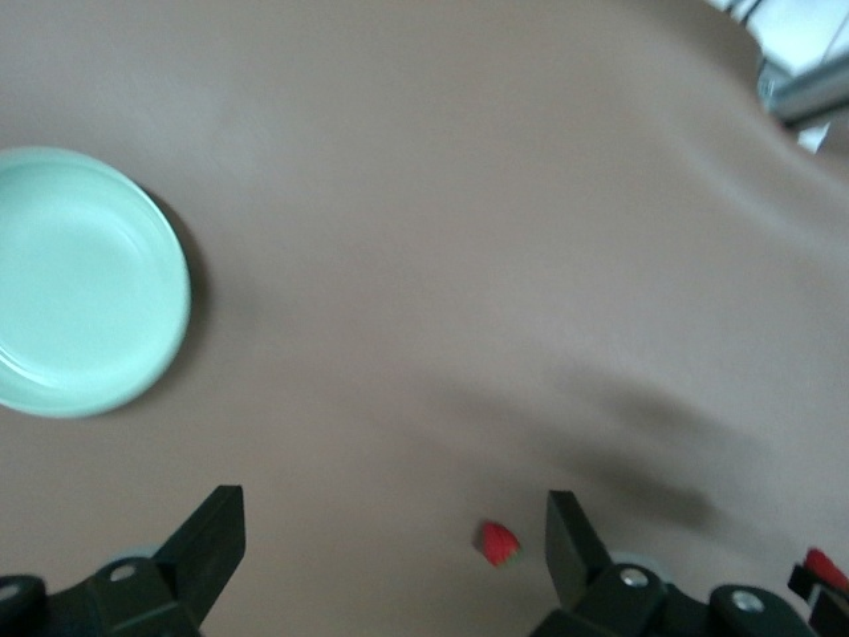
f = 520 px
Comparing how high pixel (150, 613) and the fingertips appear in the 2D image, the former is lower.
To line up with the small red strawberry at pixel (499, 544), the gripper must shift right.
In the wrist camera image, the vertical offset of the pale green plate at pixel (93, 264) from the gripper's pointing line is 9 cm up.
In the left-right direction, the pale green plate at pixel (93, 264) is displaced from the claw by 26 cm to the left.
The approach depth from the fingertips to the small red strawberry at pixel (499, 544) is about 26 cm.
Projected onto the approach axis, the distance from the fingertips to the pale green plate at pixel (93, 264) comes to 25 cm.
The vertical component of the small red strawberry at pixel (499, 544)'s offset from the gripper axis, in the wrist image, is 15 cm down.
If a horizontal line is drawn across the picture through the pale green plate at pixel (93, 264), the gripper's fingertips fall below it.
